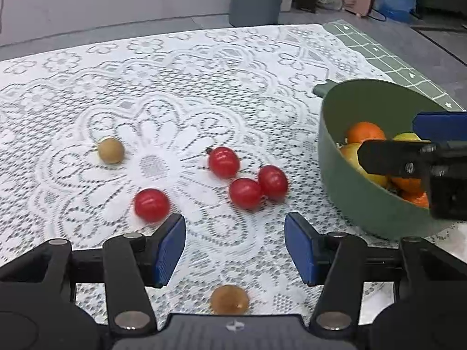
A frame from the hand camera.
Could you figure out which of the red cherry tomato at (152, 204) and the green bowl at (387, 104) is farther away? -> The green bowl, it's more distant.
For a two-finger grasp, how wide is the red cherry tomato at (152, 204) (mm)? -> About 31 millimetres, judging by the image.
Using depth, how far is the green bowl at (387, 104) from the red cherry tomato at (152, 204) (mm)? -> Somewhere around 291 millimetres.
